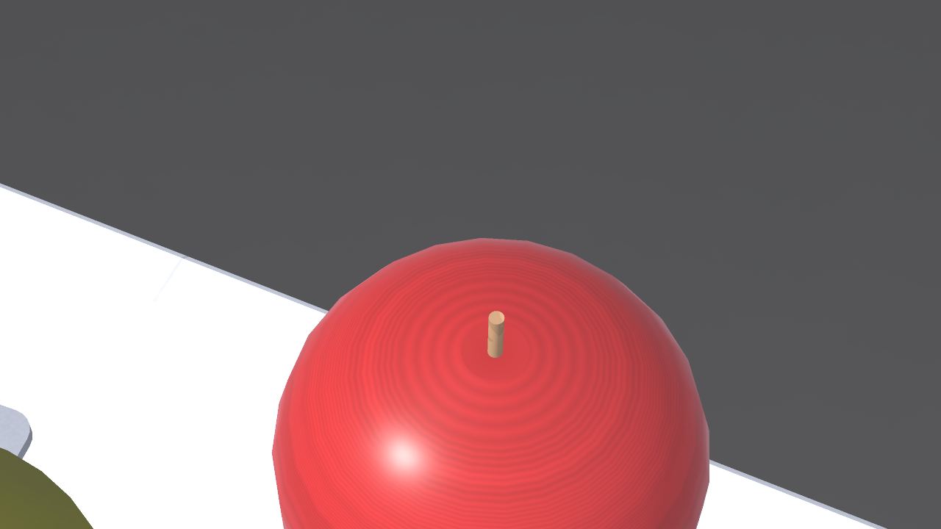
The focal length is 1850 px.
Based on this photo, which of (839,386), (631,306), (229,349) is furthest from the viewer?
(839,386)

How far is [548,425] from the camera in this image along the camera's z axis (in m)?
0.294

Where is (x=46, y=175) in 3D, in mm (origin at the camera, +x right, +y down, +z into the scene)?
(-291, -61, 1271)

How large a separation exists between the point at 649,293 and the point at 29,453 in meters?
0.879

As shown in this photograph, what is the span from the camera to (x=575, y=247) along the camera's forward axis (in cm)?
124.1

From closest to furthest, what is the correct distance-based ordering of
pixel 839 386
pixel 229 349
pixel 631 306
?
1. pixel 631 306
2. pixel 229 349
3. pixel 839 386

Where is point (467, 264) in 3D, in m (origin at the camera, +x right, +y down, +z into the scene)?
(-0.001, 0.000, 0.314)

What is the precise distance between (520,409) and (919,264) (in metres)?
0.987

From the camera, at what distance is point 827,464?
1152 mm

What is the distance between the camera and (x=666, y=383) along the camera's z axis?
1.013ft

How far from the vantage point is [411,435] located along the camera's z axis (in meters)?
0.295

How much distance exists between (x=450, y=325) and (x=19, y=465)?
9.9cm

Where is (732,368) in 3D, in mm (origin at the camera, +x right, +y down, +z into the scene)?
(169, 67, 1190)

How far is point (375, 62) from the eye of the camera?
1.330 metres

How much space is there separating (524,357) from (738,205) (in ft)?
3.218

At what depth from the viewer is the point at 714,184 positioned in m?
1.272

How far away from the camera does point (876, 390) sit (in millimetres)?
1182

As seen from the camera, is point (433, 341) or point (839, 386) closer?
point (433, 341)

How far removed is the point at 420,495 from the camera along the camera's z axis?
293 mm

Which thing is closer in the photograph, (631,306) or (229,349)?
(631,306)

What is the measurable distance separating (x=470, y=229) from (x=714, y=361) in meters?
0.188

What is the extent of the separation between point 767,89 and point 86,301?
98.5cm
